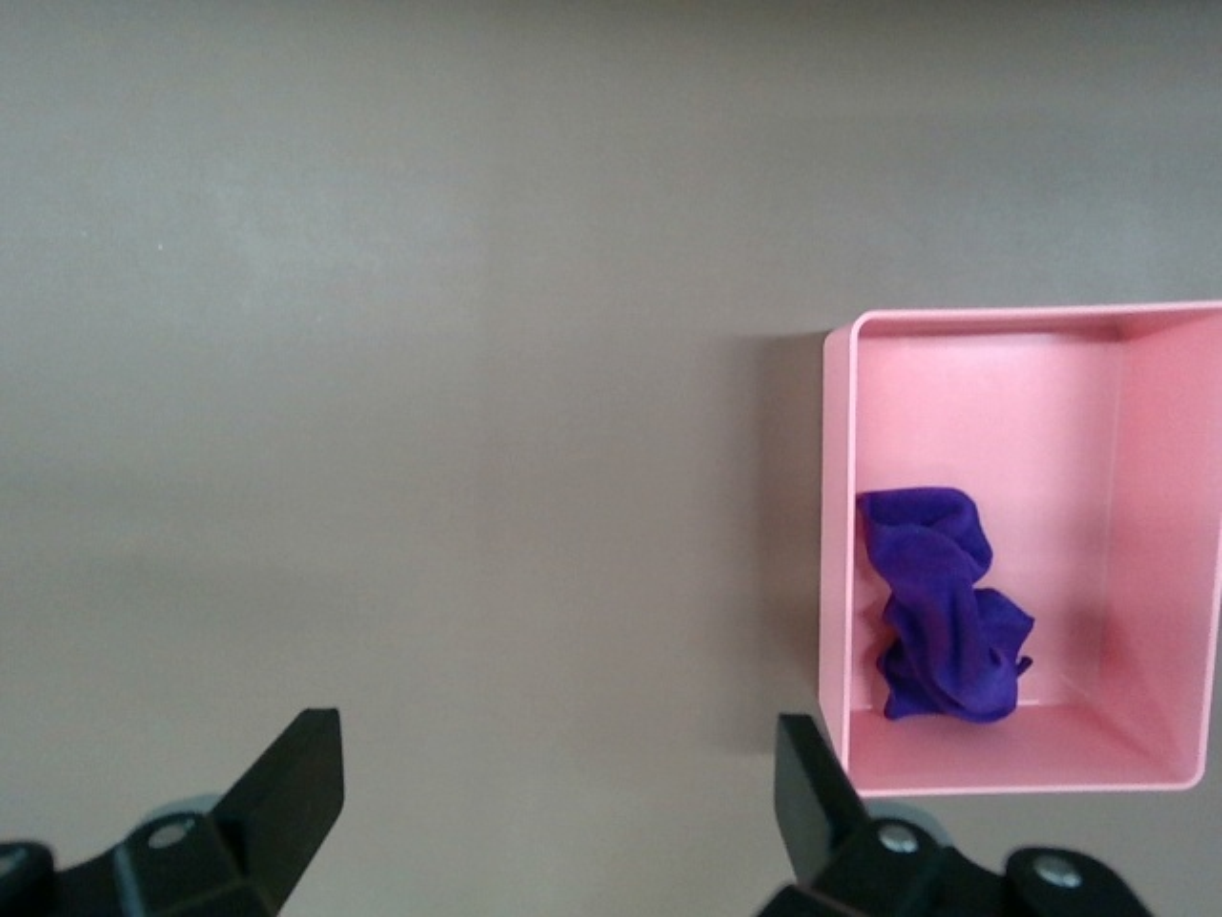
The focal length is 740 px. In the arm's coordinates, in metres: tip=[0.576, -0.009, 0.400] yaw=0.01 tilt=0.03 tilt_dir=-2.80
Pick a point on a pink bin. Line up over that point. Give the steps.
Pink bin: at (835, 572)
Going straight down, the gripper lands at: (611, 473)
Error right in the picture ≈ 0.156 m
Error up in the picture ≈ -0.063 m
Picture right, in the arm's axes = (cos(yaw), sin(yaw)) = (cos(0.01), sin(0.01)) = (1.000, 0.010)
Picture up, in the arm's axes = (-sin(yaw), cos(yaw)) = (-0.010, 1.000)
Move = error right × picture right + error up × picture up = 0.156 × (1.000, 0.010) + (-0.063) × (-0.010, 1.000) = (0.157, -0.061) m
New position = tip + move = (0.576, -0.009) + (0.157, -0.061) = (0.733, -0.070) m
Length of the move = √(0.157² + (-0.061)²) = 0.168 m
Lined up to begin with (within 0.02 m)? 0.168 ≥ 0.02, so no
